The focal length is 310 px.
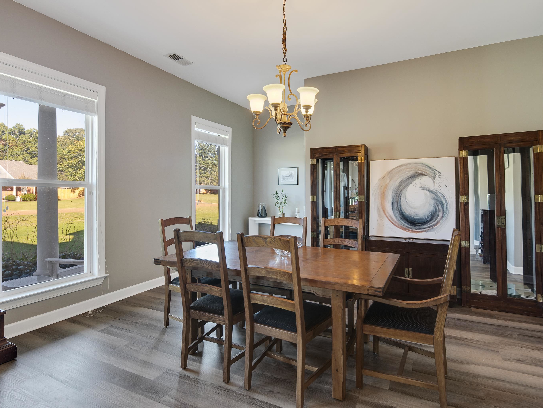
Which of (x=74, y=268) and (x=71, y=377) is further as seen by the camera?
(x=74, y=268)

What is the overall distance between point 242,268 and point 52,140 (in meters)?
2.63

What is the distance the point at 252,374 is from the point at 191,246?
9.21 ft

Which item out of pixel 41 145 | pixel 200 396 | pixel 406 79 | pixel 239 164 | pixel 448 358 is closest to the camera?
pixel 200 396

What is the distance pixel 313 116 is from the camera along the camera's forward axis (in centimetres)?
456

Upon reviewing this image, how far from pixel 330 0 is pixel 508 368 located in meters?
3.25

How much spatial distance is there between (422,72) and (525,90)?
3.66ft

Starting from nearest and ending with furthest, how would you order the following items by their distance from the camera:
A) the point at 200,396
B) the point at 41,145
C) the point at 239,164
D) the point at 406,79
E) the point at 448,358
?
1. the point at 200,396
2. the point at 448,358
3. the point at 41,145
4. the point at 406,79
5. the point at 239,164

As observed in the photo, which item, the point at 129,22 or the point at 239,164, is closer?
the point at 129,22

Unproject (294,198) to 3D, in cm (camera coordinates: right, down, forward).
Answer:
(44, -11, 590)

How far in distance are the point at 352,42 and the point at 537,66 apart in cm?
203

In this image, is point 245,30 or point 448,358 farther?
point 245,30

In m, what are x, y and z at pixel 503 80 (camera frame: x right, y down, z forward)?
(2.64, -1.41, 3.43)

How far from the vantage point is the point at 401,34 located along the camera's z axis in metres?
3.29

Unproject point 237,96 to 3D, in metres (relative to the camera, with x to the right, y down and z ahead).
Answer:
(-0.59, -1.85, 5.41)

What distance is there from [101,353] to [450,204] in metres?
3.83

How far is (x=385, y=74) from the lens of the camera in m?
4.04

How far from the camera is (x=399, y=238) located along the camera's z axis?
3858 mm

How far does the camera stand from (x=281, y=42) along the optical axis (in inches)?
138

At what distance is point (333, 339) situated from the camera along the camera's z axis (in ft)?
6.14

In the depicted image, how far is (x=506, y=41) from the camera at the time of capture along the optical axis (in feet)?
11.1

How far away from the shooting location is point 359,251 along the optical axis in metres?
2.80

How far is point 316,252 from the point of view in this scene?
274cm
